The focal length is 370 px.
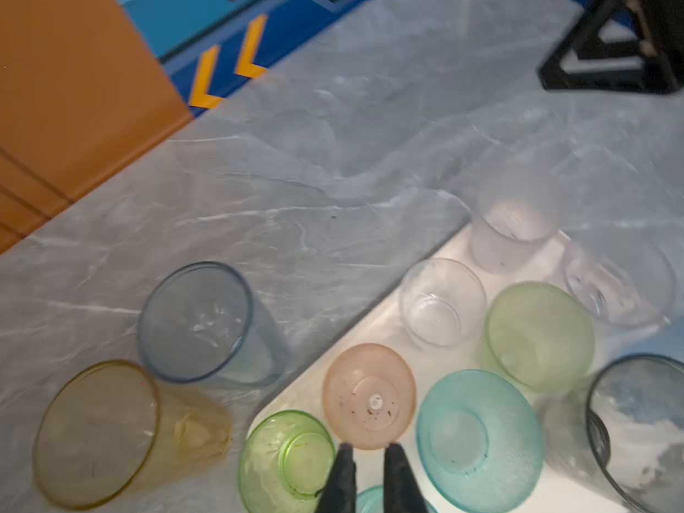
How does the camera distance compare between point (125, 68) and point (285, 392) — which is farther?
point (125, 68)

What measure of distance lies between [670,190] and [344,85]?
431mm

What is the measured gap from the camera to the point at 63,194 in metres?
0.54

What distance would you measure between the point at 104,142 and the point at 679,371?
0.65 meters

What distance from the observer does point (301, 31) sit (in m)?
0.60

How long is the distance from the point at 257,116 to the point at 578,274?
1.491ft

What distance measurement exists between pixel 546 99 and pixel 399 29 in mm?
248

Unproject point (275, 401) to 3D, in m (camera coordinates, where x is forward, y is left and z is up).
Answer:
(0.365, 0.062, -0.130)

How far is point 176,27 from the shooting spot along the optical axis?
1.613 ft

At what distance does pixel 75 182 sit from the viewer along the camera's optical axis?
0.54 meters

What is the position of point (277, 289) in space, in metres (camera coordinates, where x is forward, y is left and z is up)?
(0.428, 0.072, -0.034)

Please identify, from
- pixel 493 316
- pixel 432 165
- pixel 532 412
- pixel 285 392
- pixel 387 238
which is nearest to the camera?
pixel 532 412

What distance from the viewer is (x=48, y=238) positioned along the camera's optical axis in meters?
0.51

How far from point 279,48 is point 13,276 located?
18.38 inches

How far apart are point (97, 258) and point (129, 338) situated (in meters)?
0.12

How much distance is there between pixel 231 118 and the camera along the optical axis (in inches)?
21.61

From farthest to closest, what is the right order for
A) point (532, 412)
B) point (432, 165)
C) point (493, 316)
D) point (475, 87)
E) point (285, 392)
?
point (475, 87)
point (432, 165)
point (285, 392)
point (493, 316)
point (532, 412)

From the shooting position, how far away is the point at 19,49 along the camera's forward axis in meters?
0.42

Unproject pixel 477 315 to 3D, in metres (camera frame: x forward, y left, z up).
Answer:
(0.372, -0.140, -0.056)

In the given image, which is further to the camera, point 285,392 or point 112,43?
point 112,43

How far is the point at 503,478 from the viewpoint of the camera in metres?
0.22

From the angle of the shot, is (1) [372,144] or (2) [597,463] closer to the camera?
(2) [597,463]

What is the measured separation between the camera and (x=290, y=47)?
60.9 cm
